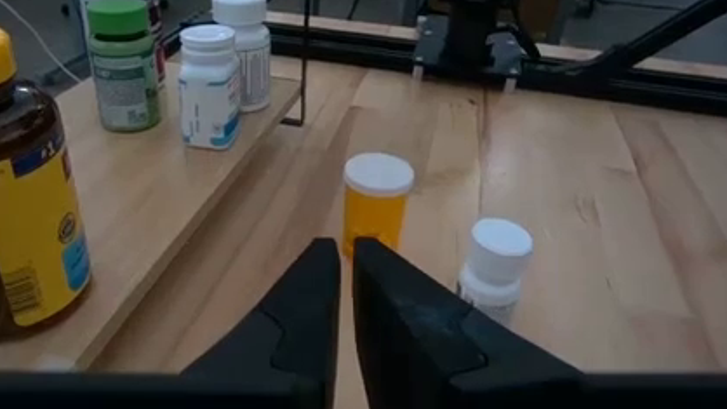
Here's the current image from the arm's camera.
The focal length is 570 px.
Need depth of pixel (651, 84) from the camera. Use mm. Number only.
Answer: 680
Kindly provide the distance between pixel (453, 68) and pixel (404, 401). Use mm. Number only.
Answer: 635
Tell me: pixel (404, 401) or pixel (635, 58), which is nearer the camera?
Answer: pixel (404, 401)
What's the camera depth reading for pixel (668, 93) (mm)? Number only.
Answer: 663
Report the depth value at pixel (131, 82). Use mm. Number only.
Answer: 406
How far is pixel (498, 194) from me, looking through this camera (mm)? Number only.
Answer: 490
